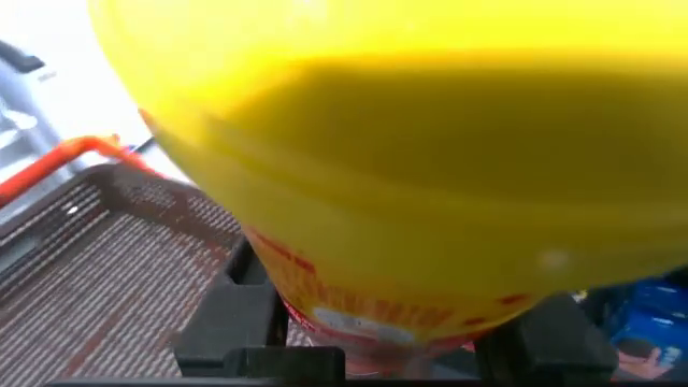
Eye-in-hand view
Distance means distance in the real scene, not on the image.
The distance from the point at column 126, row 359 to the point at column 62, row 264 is 174 millimeters.
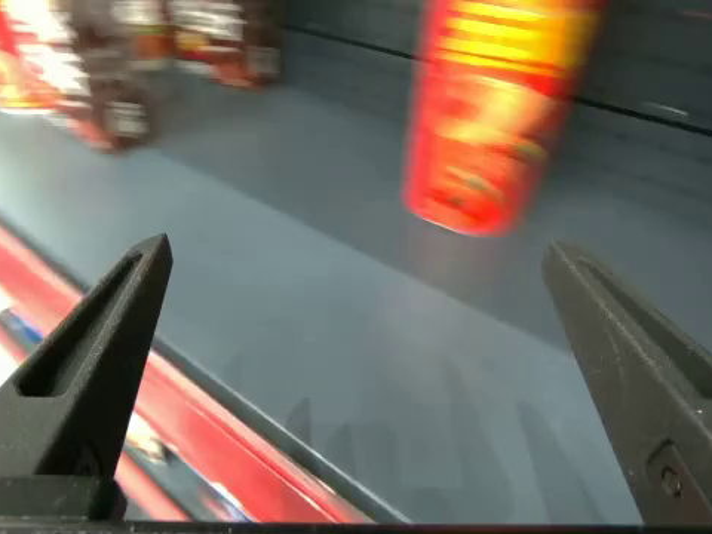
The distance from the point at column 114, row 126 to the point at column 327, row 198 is 191 millimeters.
